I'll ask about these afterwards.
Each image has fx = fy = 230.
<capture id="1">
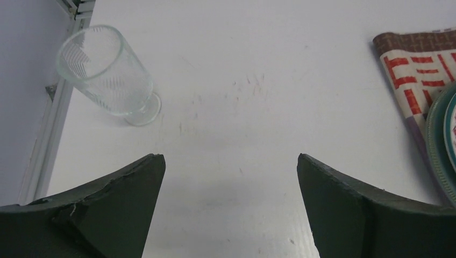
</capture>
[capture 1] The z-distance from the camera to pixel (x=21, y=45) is 37.6 cm.
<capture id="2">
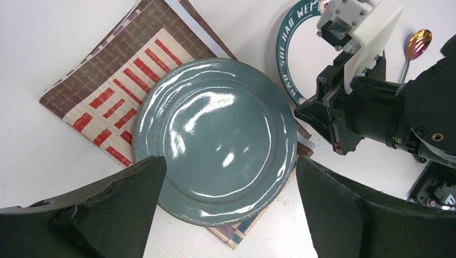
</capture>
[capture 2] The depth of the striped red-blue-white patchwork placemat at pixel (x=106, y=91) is 28.6 cm.
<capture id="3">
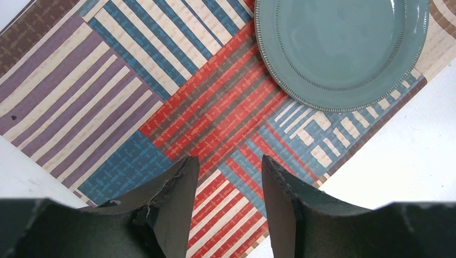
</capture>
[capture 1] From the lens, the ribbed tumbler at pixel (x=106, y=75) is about 21.3 cm away.
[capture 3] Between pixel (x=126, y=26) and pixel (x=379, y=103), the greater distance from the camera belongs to pixel (x=379, y=103).
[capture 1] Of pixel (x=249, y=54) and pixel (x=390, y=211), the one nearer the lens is pixel (x=390, y=211).
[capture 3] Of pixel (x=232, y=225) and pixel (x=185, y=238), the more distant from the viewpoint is pixel (x=232, y=225).
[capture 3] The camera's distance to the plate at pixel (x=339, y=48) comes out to 29.6 cm.
